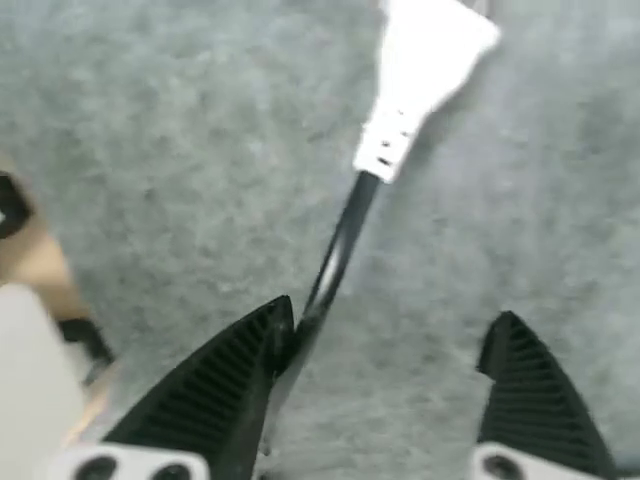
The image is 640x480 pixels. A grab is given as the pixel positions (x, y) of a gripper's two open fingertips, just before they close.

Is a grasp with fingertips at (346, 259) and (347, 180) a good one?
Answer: No

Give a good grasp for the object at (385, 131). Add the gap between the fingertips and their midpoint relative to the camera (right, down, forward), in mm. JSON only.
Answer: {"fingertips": [[300, 170], [417, 219]], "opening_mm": 35, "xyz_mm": [8, -12, 121]}

